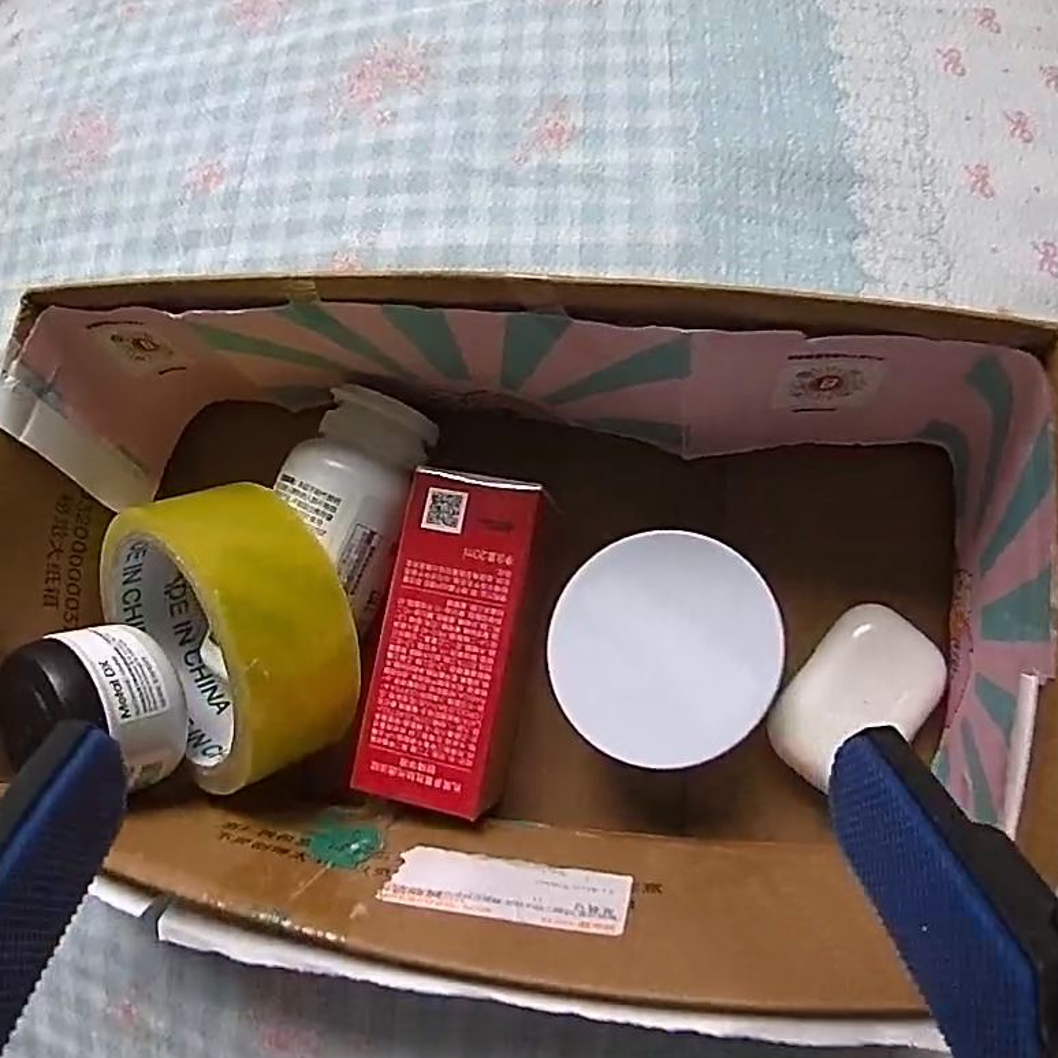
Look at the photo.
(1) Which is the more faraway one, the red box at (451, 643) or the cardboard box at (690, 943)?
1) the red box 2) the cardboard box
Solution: 1)
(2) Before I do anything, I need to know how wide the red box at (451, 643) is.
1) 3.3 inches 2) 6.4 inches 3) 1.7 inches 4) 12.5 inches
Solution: 3)
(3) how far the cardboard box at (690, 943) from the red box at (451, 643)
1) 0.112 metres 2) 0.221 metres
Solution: 1)
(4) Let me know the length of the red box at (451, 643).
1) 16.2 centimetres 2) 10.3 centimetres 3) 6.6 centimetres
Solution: 2)
